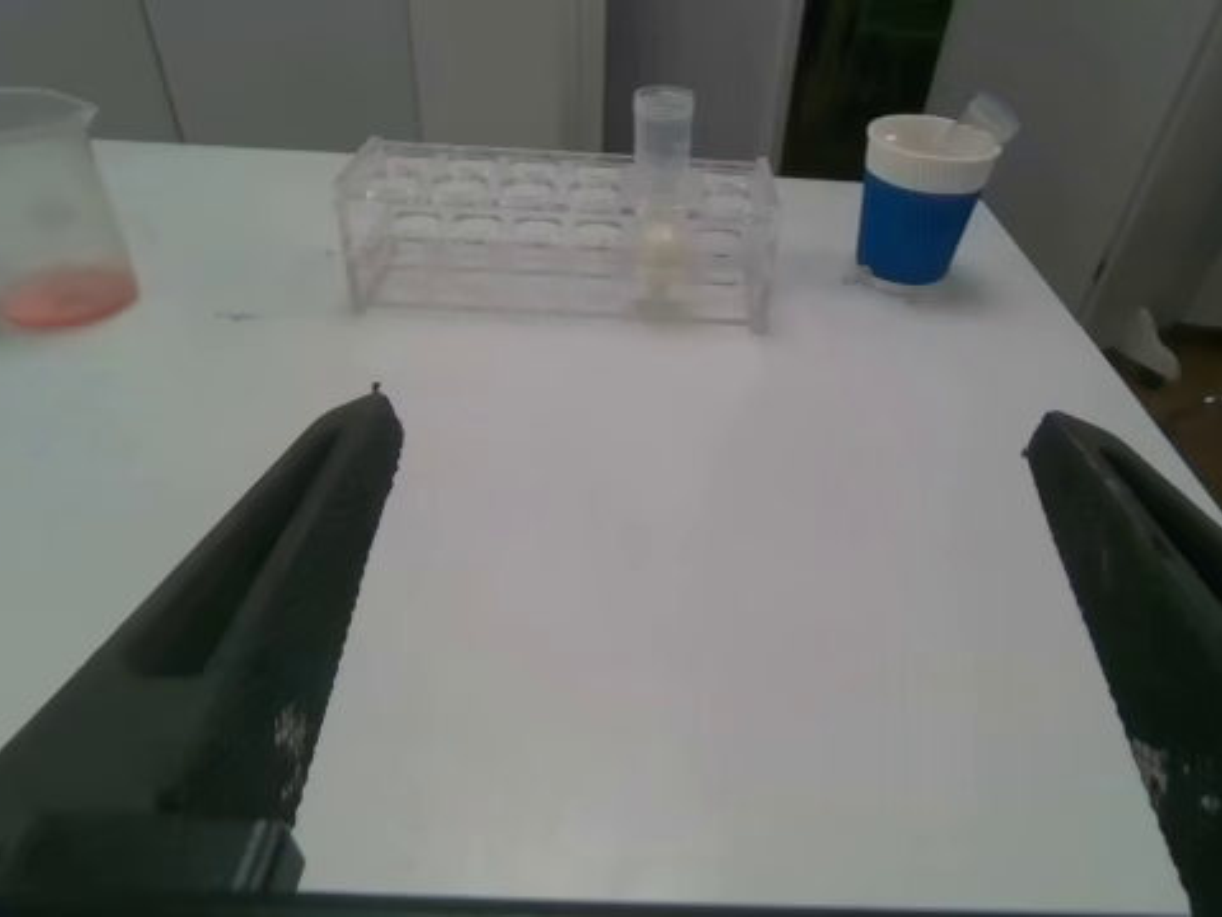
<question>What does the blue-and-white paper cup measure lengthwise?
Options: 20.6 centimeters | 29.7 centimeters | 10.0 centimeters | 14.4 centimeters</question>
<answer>10.0 centimeters</answer>
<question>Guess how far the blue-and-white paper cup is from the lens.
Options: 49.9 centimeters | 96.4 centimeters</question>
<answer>49.9 centimeters</answer>
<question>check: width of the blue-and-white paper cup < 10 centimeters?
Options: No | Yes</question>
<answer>Yes</answer>
